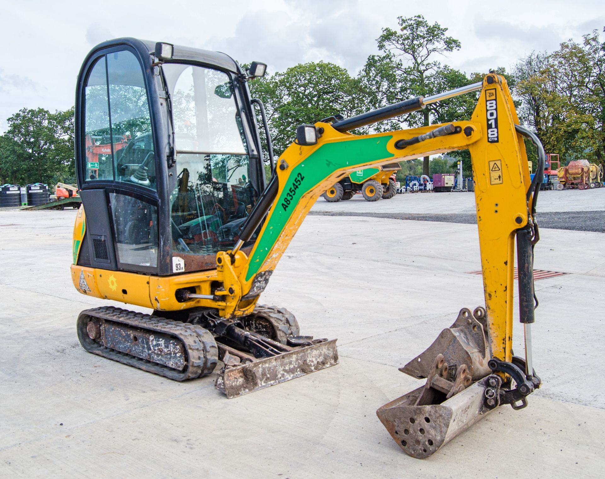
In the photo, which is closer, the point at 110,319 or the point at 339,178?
the point at 339,178

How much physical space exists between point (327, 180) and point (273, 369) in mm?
1673

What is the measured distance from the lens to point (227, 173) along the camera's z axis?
5.73 m

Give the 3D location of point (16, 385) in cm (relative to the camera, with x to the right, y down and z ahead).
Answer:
(-255, 130, 527)

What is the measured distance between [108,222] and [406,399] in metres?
3.37

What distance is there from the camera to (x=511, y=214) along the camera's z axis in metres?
3.66

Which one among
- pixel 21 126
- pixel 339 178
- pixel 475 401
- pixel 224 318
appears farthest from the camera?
pixel 21 126

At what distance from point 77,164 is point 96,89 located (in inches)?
31.2

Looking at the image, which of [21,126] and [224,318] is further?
[21,126]

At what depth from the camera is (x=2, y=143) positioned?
6538 cm

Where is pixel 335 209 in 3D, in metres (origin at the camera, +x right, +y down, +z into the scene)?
(1.42, -1.29, 25.34)

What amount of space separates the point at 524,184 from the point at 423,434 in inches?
65.1

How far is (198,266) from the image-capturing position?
5.43m

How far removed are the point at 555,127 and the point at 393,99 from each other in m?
13.4

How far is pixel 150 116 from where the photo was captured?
520cm

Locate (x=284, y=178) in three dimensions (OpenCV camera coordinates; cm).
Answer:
(-14, -49, 482)

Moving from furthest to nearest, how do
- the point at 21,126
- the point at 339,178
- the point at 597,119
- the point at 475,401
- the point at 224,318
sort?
the point at 21,126
the point at 597,119
the point at 224,318
the point at 339,178
the point at 475,401

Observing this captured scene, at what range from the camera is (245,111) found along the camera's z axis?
6.03 m

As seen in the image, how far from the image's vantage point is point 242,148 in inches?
232

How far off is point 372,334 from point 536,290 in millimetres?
3528

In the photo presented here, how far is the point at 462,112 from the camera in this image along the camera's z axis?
141ft

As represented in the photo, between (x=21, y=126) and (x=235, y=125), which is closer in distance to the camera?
(x=235, y=125)

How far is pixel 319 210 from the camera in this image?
2511 centimetres
